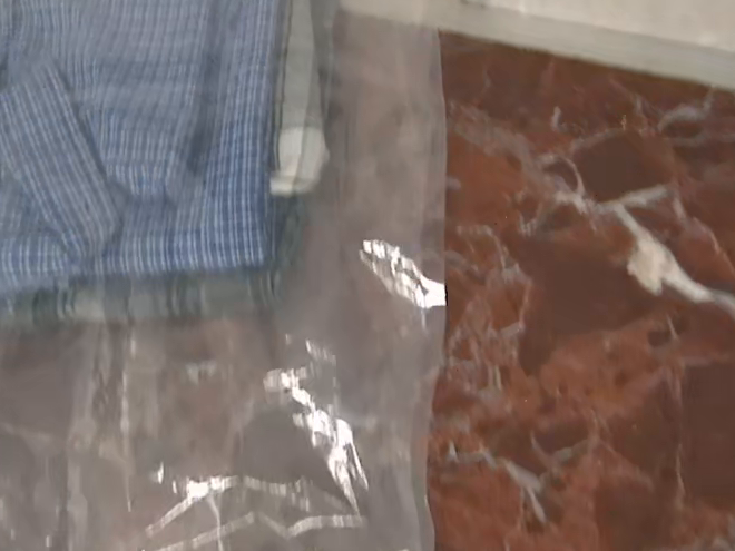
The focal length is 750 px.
viewer distance to the surface at (657,281) = 38.0 cm
the surface at (650,287) distance to camera = 37.9 cm
depth to the surface at (107,3) = 43.9 cm
distance camera to the surface at (330,469) = 36.7 cm
estimated depth of the surface at (36,179) = 40.2 cm
depth reading for the surface at (86,523) = 37.4 cm
estimated depth of the surface at (633,356) = 36.8 cm
